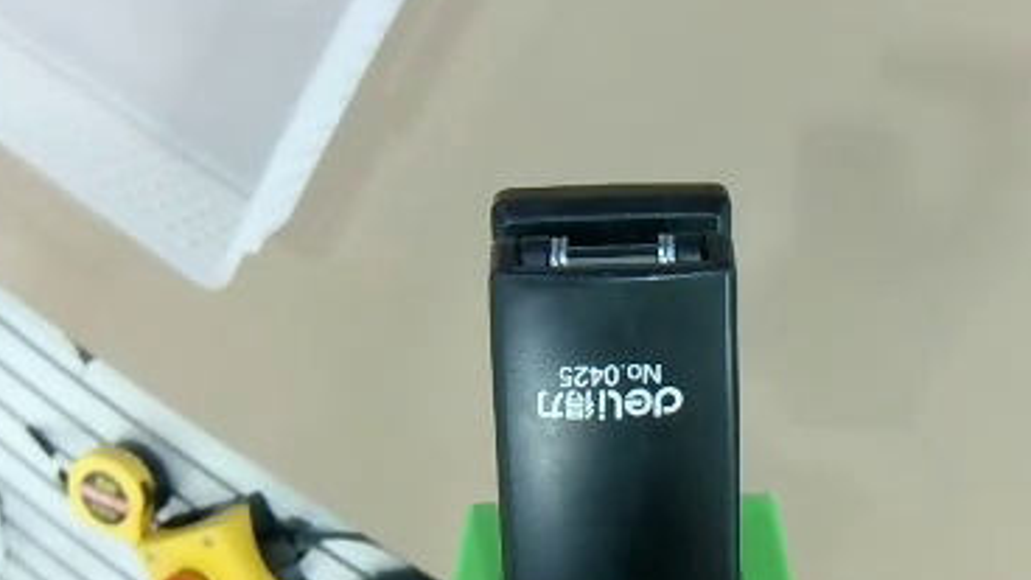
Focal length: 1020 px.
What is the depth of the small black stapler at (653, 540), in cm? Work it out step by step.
Actual size ≈ 2.6 cm
Endpoints: (502, 540), (741, 540)
Size in pixels = 741 - 502 = 239 px
Distance = focal length × actual size / size in pixels = 1020 × 2.6 / 239 = 11.1 cm
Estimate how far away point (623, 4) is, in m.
0.402
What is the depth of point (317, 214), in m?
0.438
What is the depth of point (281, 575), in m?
0.618
